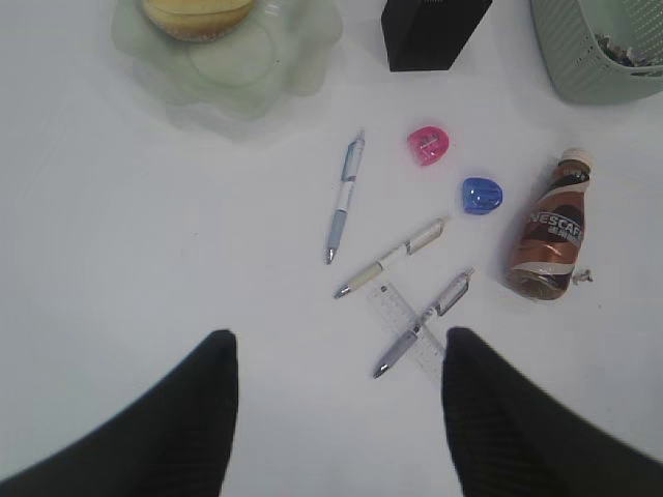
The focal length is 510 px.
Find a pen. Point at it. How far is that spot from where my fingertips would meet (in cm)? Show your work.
Where the fingertips would meet: at (341, 365), depth ≈ 12.0 cm
Pen: at (431, 232), depth ≈ 51.5 cm
Forward = object depth - fingertip depth = 51.5 - 12.0 = 39.5 cm
Right of the fingertips ≈ 9.8 cm
Down from the fingertips ≈ -3.1 cm
Total distance = √(forward² + right² + down²) = √(39.5² + 9.8² + (-3.1)²) = 40.8 cm
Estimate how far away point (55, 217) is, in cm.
46.8
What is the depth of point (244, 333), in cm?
46.6
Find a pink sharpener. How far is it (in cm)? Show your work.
Pixel: (429, 142)
Opposite edges: (413, 154), (446, 134)
Span in the image = √((446 - 413)² + (154 - 134)²) = 39 px
Physical span ≈ 4.0 cm
Depth = focal length × physical span / span in the image = 510 × 4.0 / 39 = 52.3 cm
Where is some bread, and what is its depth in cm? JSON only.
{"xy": [188, 20], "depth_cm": 48.6}
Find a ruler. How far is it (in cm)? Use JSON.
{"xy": [397, 315], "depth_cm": 49.3}
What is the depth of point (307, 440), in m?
0.450
